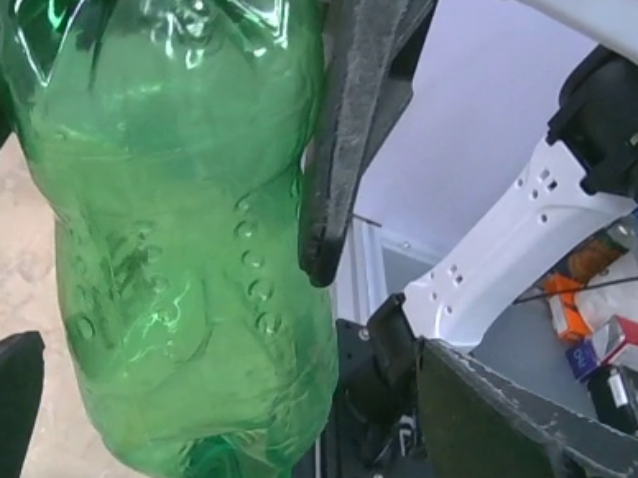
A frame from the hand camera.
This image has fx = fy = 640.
the spot at pixel (45, 455) z distance from camera: 18.6 inches.
Euclidean the spot at pixel (135, 15)–the spot at pixel (270, 128): 1.0 inches.
estimated depth of the spot at pixel (135, 15): 3.5 inches.
distance camera to the spot at pixel (232, 299): 4.5 inches.
distance camera to the spot at pixel (237, 261): 4.4 inches.
the spot at pixel (27, 58) camera depth: 3.7 inches.
